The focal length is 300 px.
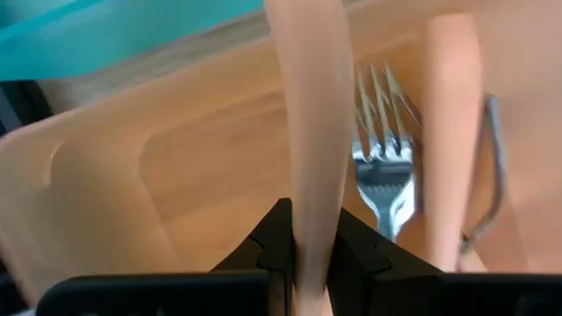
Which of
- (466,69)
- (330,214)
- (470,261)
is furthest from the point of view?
(470,261)

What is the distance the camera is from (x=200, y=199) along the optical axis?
15.1 cm

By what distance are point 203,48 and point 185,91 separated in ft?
0.07

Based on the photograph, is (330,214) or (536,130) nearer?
(330,214)

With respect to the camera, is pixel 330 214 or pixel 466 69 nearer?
pixel 330 214

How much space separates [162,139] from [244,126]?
4.0 centimetres

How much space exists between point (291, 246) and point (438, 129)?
0.311 ft

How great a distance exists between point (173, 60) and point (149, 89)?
1.8 cm

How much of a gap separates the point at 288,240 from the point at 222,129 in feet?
0.27

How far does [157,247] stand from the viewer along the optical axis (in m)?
0.15

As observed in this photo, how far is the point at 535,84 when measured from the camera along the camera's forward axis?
0.14 m

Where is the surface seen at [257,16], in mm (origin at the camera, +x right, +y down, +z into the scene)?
(-11, -65, 138)

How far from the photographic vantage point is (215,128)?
5.64 inches

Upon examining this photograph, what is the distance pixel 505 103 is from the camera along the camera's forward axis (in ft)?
0.48

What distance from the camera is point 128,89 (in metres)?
0.14

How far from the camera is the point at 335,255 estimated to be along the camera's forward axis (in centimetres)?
8.1

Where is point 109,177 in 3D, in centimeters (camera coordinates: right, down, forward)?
(-8.5, 1.0, 14.8)

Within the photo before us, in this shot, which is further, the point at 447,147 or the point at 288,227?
the point at 447,147

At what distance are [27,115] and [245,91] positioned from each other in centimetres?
10.6

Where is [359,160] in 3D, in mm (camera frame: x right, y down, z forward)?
(35, 1, 136)

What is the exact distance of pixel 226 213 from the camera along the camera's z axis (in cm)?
15.3

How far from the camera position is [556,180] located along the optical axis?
15.2 cm

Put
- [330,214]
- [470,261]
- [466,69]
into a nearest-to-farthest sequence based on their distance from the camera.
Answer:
[330,214] → [466,69] → [470,261]
